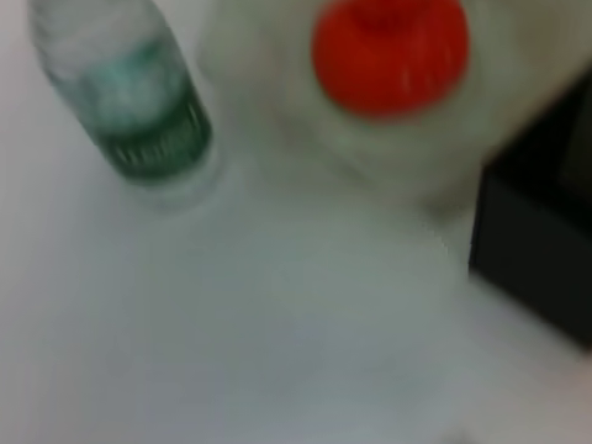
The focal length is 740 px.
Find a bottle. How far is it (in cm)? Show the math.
Pixel: (107, 47)
Edges: (68, 105), (176, 42)
Size in pixels = √((176 - 68)² + (105 - 42)²) = 125 px
True size ≈ 5.7 cm
Depth = focal length × true size / size in pixels = 740 × 5.7 / 125 = 33.7 cm
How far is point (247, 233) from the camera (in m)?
0.416
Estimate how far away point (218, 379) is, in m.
0.380
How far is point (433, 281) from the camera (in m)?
0.388
